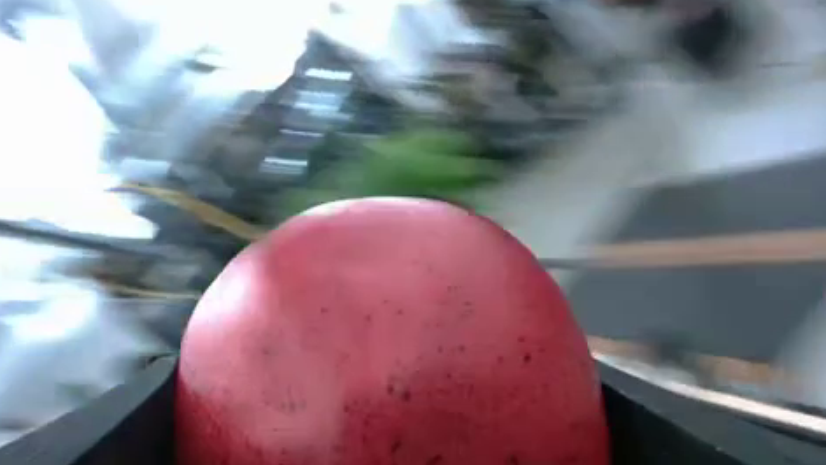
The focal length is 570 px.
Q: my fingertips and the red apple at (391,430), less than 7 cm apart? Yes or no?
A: yes
